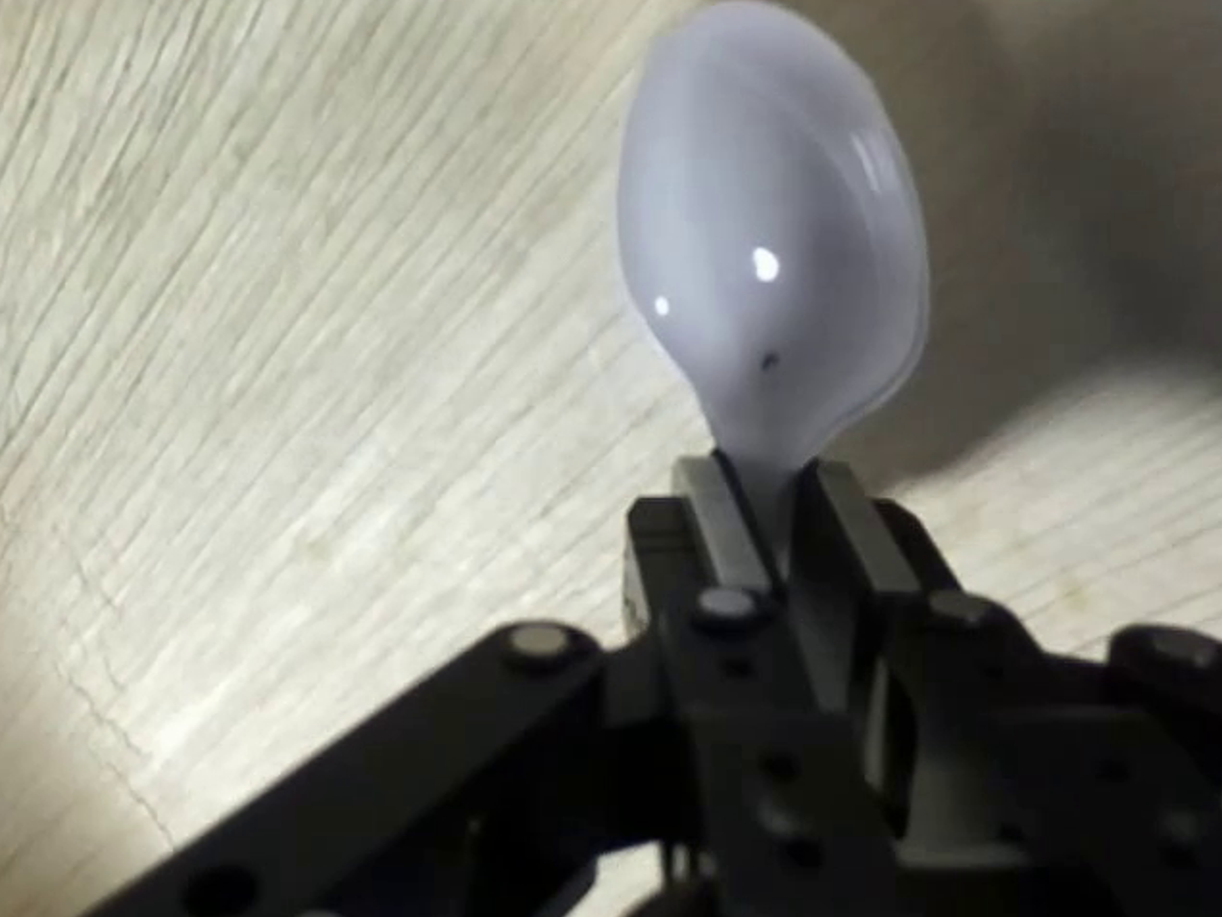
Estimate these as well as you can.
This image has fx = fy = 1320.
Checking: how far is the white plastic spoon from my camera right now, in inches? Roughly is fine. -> 6
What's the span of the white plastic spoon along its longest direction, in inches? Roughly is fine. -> 2
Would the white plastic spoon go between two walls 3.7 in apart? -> Yes.
